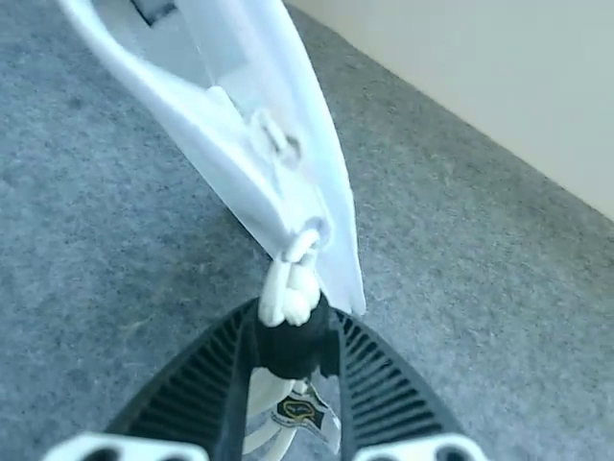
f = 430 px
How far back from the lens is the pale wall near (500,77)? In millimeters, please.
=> The pale wall near (500,77) sits about 431 mm away.
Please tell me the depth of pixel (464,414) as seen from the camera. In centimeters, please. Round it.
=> Maybe 25 cm.
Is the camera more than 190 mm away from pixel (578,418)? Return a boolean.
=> True
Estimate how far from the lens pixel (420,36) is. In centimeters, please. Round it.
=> Estimated at 46 cm.
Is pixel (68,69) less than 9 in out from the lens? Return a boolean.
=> False
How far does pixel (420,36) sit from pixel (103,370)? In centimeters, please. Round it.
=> Straight line: 43 cm.
